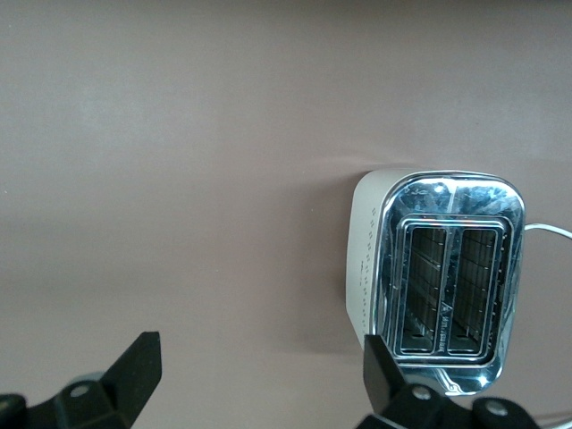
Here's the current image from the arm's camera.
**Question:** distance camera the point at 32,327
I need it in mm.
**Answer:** 552 mm

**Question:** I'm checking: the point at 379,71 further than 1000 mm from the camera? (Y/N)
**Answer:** N

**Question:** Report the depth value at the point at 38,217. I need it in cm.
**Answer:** 52.5 cm

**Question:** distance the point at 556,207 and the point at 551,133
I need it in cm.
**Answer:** 11.4 cm

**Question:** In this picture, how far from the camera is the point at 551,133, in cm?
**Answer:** 51.5 cm

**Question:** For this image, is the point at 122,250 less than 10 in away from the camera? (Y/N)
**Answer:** N

